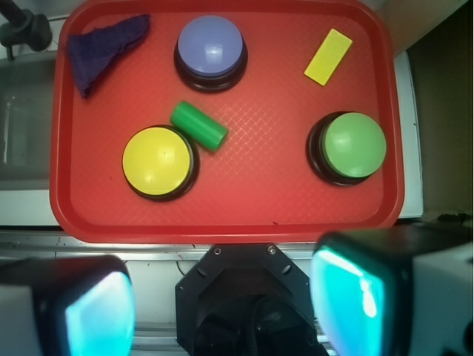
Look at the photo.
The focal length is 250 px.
1 cm of clearance, enough for the yellow wedge? Return a boolean.
false
How much does the yellow wedge measure along its longest side?
roughly 6.5 cm
Looking at this photo, what's the depth of the yellow wedge?
roughly 28.2 cm
How far apart are the yellow wedge near (x=328, y=56) and the green button near (x=355, y=144) in real space, point to point?
roughly 11.4 cm
